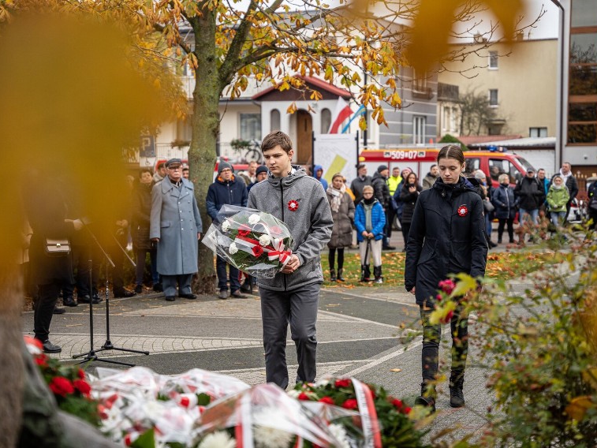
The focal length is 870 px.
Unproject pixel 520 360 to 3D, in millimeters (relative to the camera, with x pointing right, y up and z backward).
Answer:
(843, -515, -3311)

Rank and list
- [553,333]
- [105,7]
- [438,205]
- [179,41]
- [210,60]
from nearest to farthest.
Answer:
[105,7]
[553,333]
[438,205]
[179,41]
[210,60]

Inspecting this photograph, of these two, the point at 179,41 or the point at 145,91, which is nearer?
the point at 145,91

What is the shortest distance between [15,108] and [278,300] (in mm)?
5298

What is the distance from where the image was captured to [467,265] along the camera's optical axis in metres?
7.02

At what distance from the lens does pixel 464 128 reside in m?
2.36

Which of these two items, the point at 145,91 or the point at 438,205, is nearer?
the point at 145,91

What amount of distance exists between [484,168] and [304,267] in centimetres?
2635

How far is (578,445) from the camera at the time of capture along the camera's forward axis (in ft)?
10.6

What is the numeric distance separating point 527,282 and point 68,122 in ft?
8.97

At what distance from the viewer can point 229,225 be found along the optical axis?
258 inches

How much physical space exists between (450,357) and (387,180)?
24.2 metres

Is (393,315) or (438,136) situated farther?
(393,315)

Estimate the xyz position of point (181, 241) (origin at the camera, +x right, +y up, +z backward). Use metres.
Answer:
(-1.88, -0.29, -13.95)

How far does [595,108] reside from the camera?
1661 millimetres

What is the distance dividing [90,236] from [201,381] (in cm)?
212

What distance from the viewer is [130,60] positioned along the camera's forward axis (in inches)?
46.6

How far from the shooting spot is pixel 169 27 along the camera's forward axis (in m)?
10.4

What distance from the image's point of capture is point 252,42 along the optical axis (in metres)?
14.5

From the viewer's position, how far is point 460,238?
7.03 metres

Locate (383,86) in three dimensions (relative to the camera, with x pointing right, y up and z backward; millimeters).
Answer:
(774, 1251, -7924)

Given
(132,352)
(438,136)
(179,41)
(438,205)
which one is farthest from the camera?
(179,41)

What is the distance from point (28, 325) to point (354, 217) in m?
7.49
